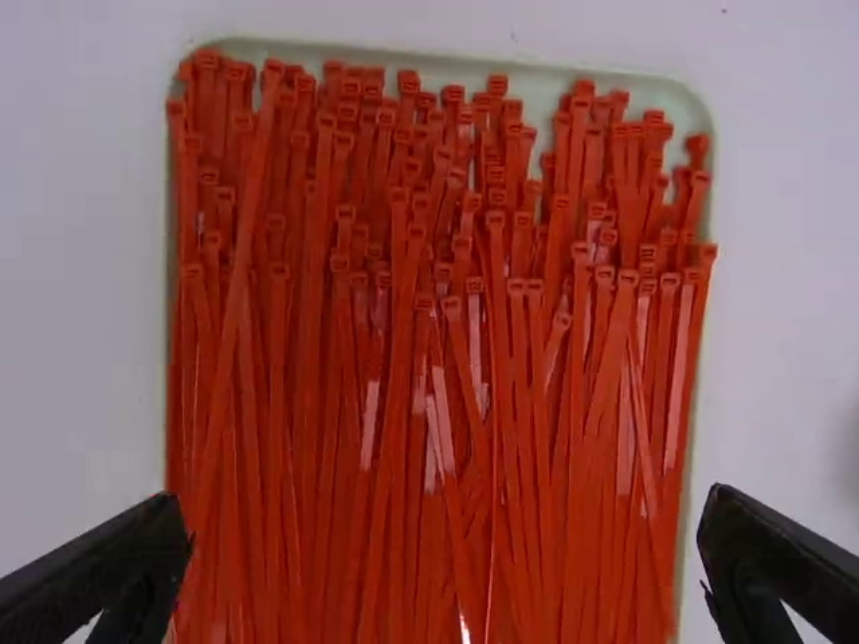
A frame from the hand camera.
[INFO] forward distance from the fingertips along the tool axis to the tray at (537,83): 21 cm
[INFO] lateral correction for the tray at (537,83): Right
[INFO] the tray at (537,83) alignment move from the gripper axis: Right by 5 cm; up by 7 cm
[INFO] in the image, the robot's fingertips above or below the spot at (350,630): Above
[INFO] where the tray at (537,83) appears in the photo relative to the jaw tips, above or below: Above
